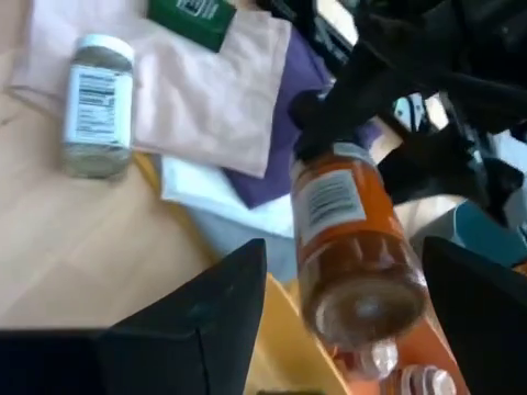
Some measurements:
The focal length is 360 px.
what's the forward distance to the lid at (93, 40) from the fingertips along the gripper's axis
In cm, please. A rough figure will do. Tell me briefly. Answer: 21 cm along the approach axis.
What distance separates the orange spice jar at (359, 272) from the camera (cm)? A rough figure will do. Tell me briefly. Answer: About 11 cm.
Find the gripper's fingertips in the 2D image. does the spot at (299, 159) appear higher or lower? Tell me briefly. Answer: The spot at (299, 159) is higher in the 2D image.
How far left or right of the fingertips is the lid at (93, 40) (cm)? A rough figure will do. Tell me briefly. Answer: Just about 18 cm left.
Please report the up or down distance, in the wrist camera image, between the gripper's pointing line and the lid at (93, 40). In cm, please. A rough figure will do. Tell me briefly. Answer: 7 cm up relative to the gripper axis.
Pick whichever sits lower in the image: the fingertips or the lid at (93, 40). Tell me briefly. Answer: In the image, the fingertips appear lower than the lid at (93, 40).
